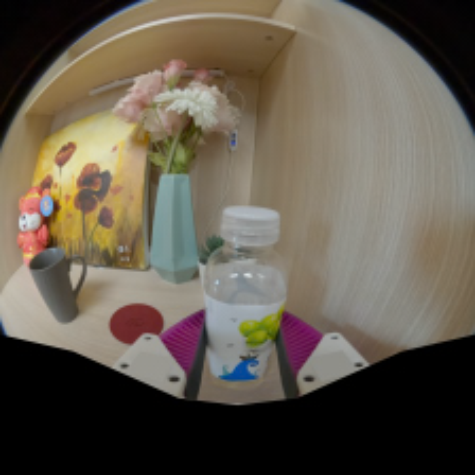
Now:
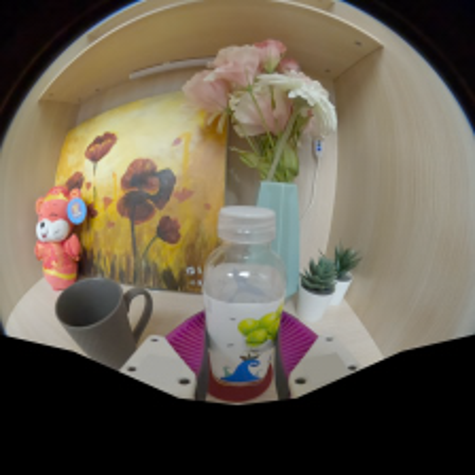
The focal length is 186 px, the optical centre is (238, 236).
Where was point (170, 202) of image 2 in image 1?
[107, 196]
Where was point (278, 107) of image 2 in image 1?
[173, 117]
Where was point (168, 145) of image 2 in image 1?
[109, 151]
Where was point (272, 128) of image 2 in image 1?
[170, 133]
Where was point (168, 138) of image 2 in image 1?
[109, 146]
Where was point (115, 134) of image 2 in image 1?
[75, 144]
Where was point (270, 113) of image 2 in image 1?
[169, 122]
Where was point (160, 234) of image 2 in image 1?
[100, 221]
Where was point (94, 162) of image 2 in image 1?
[60, 166]
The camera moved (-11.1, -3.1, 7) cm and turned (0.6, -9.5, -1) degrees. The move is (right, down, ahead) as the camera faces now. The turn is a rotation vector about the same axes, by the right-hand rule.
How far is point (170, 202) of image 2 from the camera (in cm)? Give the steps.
In image 1: (107, 196)
Lens distortion: too large to triangulate
Estimated depth ≈ 29.7 cm
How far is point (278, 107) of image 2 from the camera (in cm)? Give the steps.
In image 1: (173, 117)
Lens distortion: too large to triangulate
Estimated depth ≈ 18.6 cm
